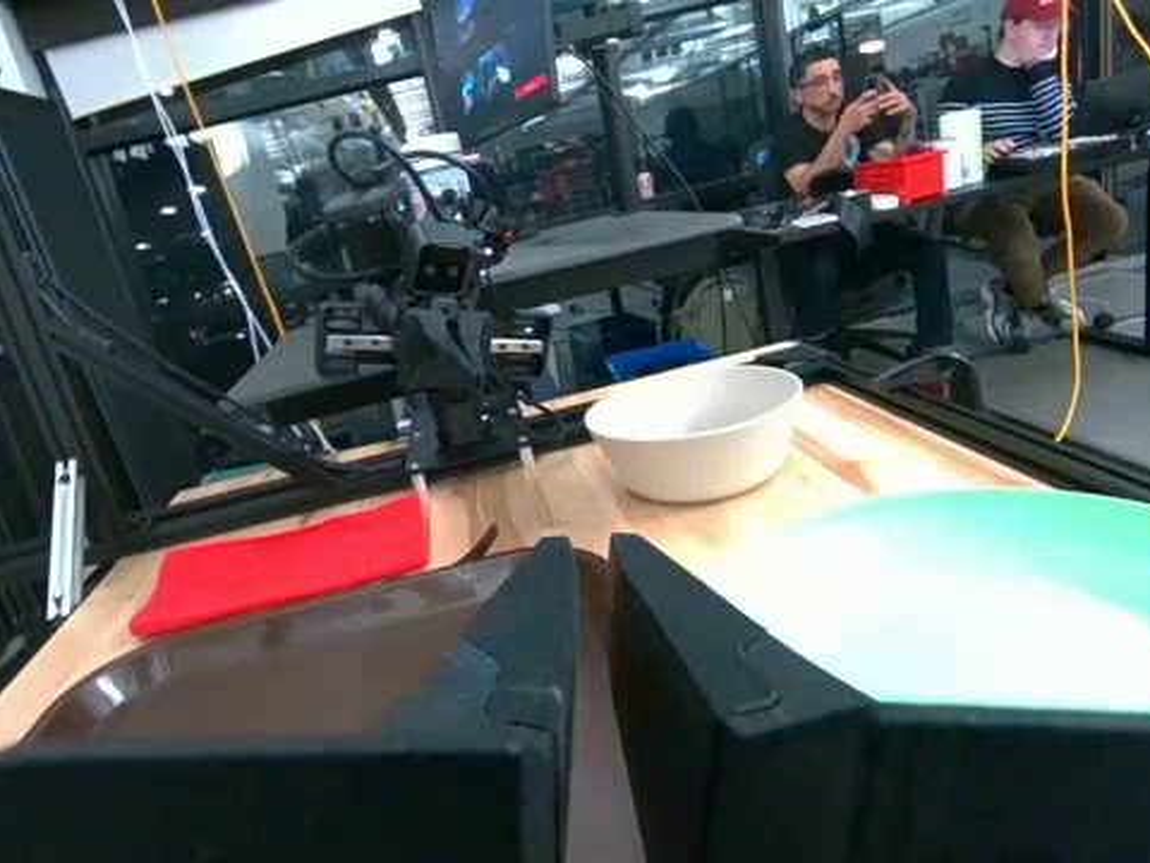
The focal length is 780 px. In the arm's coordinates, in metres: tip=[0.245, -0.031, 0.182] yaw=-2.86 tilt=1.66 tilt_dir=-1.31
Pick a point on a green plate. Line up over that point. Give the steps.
Green plate: at (1052, 600)
Going straight down, the gripper lands: below the picture
Offset right in the picture ~ 0.221 m
Offset up in the picture ~ 0.244 m
Picture right, in the arm's axes = (cos(yaw), sin(yaw)) = (cos(-2.86), sin(-2.86)) = (-0.961, -0.278)
Picture up, in the arm's axes = (-sin(yaw), cos(yaw)) = (0.278, -0.961)
Move = offset right * picture right + offset up * picture up = 0.221 * (-0.961, -0.278) + 0.244 * (0.278, -0.961) = (-0.145, -0.296) m
Target = tip + move = (0.245, -0.031) + (-0.145, -0.296) = (0.100, -0.327) m
Distance to move = sqrt((-0.145)**2 + (-0.296)**2) = 0.330 m
Already lined up (within 0.02 m)? 0.330 >= 0.02, so no
